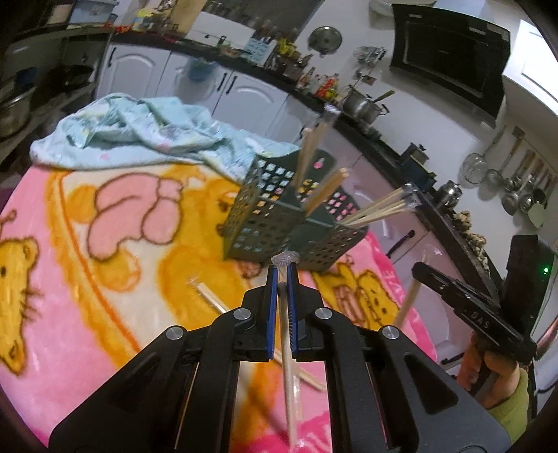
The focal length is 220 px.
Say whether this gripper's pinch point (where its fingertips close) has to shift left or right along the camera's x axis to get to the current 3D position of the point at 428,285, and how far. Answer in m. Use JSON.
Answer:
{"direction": "right", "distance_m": 0.147}

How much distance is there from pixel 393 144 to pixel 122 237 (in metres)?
1.463

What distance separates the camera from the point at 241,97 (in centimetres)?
119.7

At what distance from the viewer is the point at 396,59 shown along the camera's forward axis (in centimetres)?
102.2

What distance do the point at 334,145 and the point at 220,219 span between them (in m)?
0.735

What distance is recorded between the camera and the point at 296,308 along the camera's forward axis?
0.269 feet

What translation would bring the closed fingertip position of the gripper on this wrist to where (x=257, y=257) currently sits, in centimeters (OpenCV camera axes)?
(-2.9, 1.4, 15.9)

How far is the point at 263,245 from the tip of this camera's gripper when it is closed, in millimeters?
145

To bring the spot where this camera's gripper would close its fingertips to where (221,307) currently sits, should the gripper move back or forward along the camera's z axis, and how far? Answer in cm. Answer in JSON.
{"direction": "forward", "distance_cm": 8.9}

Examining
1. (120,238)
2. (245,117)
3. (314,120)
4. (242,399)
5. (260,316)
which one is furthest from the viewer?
(245,117)

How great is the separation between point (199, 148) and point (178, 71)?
39.89 inches

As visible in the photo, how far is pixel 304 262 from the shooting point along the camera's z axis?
32.1 centimetres

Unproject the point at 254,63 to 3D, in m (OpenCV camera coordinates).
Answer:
(-0.198, -1.294, 1.399)

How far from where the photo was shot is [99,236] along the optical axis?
0.191 meters

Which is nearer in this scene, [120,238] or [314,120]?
[120,238]

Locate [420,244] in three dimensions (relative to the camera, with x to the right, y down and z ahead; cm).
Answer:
(41.2, 6.5, 52.4)

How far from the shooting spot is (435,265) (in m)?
0.473

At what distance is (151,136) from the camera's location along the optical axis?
1.102 feet

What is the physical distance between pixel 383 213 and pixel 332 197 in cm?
9.0

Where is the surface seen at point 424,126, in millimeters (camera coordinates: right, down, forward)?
(897, -588, 1004)

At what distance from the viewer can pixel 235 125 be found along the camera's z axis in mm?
1345

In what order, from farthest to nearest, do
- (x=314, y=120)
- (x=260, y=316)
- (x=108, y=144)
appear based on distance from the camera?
(x=314, y=120), (x=108, y=144), (x=260, y=316)

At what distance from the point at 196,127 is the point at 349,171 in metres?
0.605

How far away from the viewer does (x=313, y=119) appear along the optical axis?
3.403 ft

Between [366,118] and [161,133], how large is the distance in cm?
114.5

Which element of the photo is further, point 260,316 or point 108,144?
point 108,144

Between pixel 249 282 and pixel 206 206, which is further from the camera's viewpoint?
pixel 206 206
